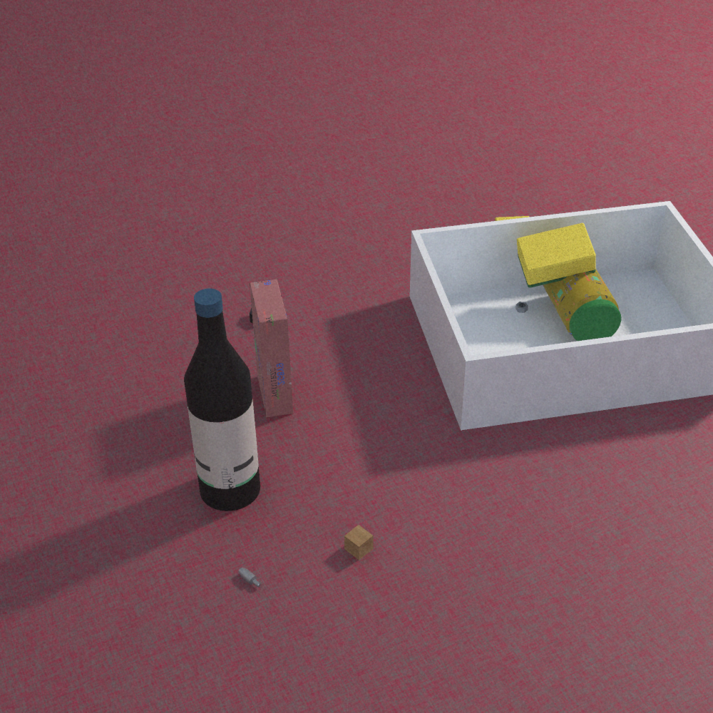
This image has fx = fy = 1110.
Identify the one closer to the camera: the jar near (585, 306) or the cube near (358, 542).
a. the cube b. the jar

a. the cube

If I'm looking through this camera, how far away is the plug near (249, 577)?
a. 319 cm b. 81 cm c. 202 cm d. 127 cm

d. 127 cm

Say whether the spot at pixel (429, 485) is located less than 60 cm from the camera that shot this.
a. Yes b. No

b. No

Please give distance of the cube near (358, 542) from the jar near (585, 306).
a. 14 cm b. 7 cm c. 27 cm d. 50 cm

d. 50 cm

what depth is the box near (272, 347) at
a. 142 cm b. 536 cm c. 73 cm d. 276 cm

a. 142 cm

